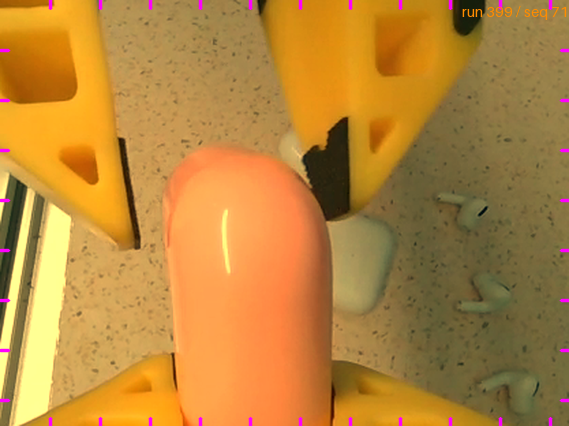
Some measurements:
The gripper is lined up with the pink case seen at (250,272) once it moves 0.1 cm to the left and 3.6 cm up.
